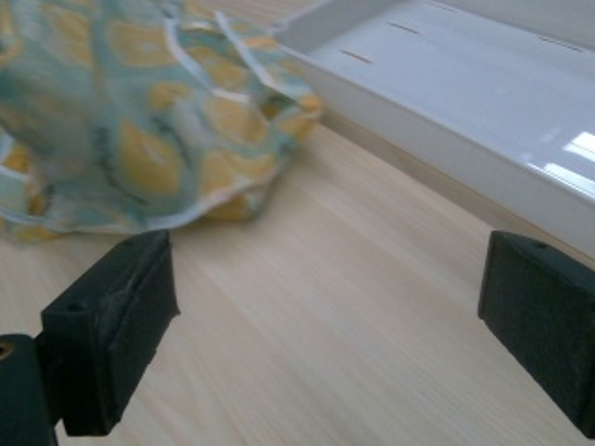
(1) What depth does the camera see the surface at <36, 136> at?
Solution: The range from the camera to the surface at <36, 136> is 21.5 cm.
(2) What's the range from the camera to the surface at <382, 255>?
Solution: The distance from the camera to the surface at <382, 255> is 22.5 cm.
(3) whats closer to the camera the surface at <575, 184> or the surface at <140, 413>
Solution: Between the surface at <140, 413> and the surface at <575, 184>, the nearer to the camera turns out to be the surface at <140, 413>.
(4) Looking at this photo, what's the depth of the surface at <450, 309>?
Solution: The surface at <450, 309> appears at a camera distance of 20.2 cm.
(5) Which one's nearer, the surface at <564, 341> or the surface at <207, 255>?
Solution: Looking at the surface at <564, 341> and the surface at <207, 255>, the camera sits closer to the surface at <564, 341>.
